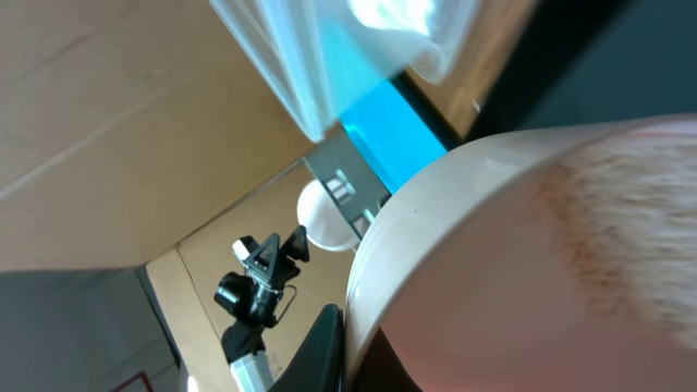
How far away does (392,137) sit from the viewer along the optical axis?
0.456 m

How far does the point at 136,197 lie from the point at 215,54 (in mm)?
372

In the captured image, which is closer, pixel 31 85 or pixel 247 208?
pixel 31 85

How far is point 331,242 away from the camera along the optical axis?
2.717 feet

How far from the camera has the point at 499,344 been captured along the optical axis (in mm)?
131

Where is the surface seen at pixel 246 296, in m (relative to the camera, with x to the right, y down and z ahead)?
(-0.194, 0.201, 0.690)

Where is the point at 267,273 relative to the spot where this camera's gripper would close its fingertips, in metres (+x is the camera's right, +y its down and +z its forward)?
(-0.147, 0.116, 0.570)

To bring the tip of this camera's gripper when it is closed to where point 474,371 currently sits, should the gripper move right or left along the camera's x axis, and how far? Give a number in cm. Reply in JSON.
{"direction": "right", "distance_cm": 4.7}

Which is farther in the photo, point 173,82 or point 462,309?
point 173,82

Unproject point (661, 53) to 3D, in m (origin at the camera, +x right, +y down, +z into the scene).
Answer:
(0.106, -0.047, 0.118)

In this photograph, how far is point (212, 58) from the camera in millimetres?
538

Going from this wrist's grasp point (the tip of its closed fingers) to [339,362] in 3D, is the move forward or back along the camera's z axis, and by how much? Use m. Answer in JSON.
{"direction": "back", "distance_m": 0.023}

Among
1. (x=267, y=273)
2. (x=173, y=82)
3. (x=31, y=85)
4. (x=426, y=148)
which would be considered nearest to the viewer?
(x=426, y=148)

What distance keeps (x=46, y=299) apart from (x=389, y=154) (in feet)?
9.129

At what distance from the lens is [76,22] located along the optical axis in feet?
1.293

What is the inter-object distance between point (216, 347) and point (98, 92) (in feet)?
2.873

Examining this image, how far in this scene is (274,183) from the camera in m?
1.160

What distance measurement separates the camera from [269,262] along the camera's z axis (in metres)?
0.670

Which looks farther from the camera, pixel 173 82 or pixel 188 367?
pixel 188 367

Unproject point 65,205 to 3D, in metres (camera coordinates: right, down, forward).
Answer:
(-0.500, 0.020, 0.625)

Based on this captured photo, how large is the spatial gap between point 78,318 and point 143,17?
2773 millimetres

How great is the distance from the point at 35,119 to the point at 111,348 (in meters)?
2.706

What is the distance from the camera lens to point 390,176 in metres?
0.589

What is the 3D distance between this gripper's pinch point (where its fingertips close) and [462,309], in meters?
0.053

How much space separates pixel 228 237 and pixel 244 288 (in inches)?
18.99

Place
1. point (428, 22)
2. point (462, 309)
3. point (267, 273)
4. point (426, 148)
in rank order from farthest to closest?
point (267, 273) → point (426, 148) → point (428, 22) → point (462, 309)

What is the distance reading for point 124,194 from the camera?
27.23 inches
